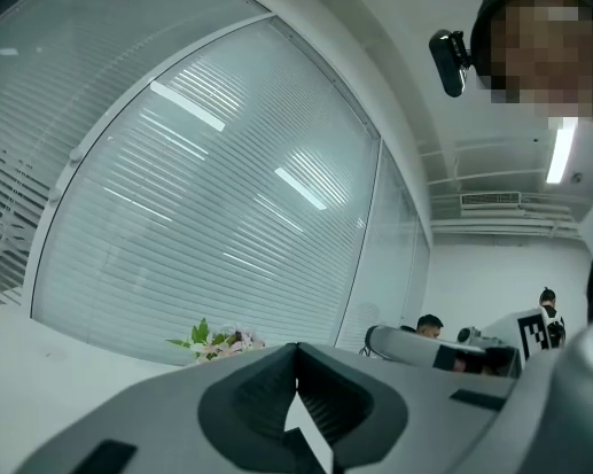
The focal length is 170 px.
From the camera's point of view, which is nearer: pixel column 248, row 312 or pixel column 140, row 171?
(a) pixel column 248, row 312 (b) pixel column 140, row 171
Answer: b
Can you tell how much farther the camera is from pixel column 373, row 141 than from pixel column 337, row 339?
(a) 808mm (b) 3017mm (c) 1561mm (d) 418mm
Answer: d
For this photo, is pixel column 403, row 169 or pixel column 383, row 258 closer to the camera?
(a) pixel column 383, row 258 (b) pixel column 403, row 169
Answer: a
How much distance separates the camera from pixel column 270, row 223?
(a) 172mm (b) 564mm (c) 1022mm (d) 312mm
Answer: b
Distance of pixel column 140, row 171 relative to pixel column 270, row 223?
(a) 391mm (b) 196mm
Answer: a
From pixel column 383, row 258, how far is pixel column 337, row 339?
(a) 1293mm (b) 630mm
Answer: b
